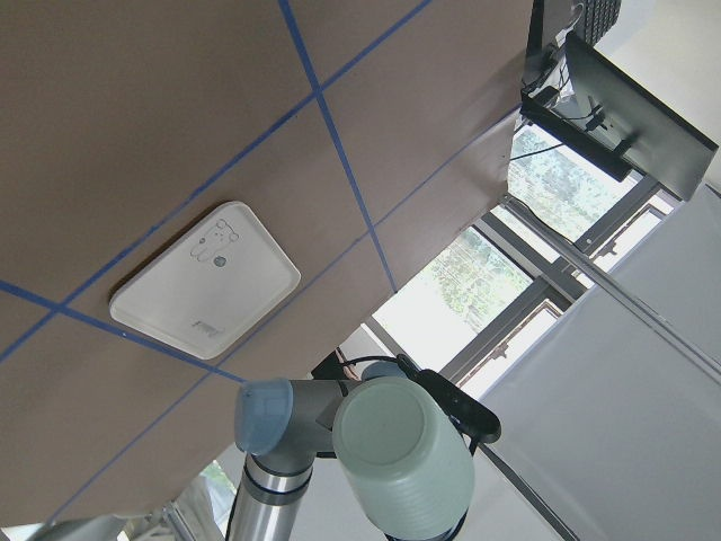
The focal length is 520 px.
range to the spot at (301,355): 1.24m
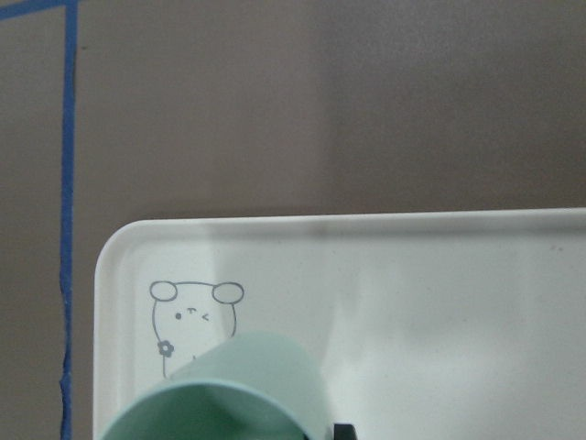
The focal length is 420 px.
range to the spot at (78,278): 0.25m
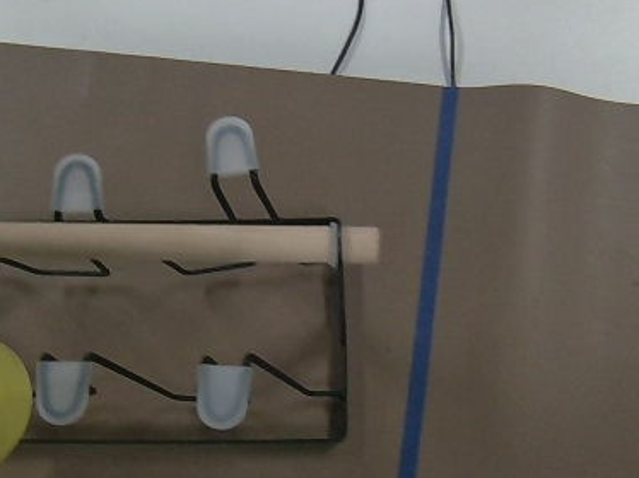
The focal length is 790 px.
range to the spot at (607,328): 0.46m
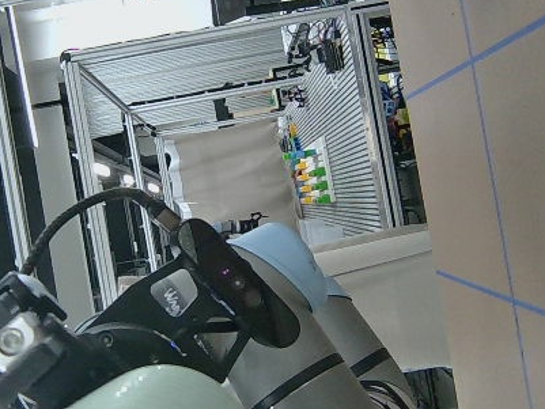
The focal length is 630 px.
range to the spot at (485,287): 1.19m
